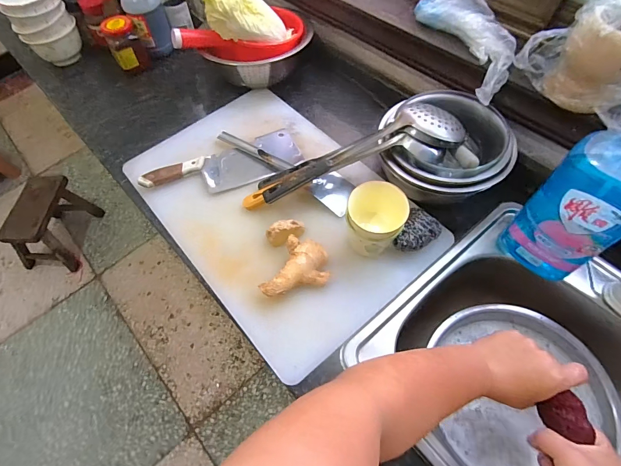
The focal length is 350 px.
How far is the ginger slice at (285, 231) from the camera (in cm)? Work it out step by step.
Opposite edges: (267, 240), (302, 223)
Actual size: about 6.3 cm
Size in the image = sqrt((302 - 267)^2 + (240 - 223)^2) = 39 px
Depth = focal length * actual size / size in the image = 350 * 6.3 / 39 = 56.5 cm
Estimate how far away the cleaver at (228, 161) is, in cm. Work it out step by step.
Opposite edges: (142, 186), (292, 139)
Actual size: about 29.7 cm
Size in the image = sqrt((292 - 142)^2 + (186 - 139)^2) = 157 px
Depth = focal length * actual size / size in the image = 350 * 29.7 / 157 = 66.2 cm
